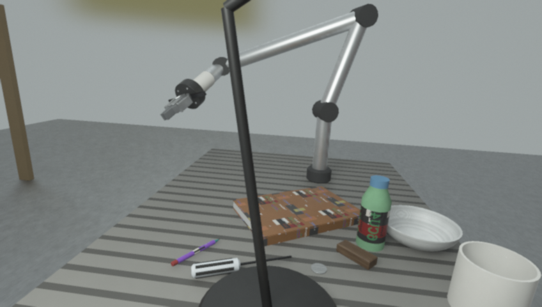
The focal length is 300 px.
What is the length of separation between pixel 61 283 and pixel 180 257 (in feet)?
0.51

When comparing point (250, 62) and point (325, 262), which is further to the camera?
point (250, 62)

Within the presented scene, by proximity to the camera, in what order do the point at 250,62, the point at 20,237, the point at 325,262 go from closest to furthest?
the point at 325,262 < the point at 250,62 < the point at 20,237

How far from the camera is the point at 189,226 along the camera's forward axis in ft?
1.83

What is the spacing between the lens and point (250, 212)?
32.4 centimetres

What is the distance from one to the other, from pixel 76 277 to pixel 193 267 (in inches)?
6.33

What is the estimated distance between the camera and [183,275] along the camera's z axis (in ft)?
1.40

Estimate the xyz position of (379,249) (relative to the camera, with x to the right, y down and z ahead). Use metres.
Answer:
(0.187, 0.164, 0.511)

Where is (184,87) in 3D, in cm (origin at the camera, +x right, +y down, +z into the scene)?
(-21.3, -16.1, 73.5)

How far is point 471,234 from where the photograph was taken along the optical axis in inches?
83.48

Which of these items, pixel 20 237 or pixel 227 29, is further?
pixel 20 237

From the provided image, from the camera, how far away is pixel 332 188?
0.78 m

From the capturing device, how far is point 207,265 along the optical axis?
0.42m

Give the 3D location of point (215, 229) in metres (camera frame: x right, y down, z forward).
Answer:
(-0.103, 0.141, 0.551)

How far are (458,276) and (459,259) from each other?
0.071ft

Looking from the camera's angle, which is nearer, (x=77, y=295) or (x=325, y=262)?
(x=77, y=295)

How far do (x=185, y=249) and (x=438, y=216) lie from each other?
47.4cm

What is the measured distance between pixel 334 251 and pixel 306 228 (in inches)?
2.51

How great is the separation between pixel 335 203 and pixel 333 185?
161 millimetres

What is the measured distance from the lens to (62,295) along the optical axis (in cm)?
38.0

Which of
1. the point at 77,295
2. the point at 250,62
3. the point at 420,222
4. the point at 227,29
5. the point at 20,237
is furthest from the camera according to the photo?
the point at 20,237

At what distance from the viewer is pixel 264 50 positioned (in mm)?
801

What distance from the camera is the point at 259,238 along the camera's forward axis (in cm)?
32.9
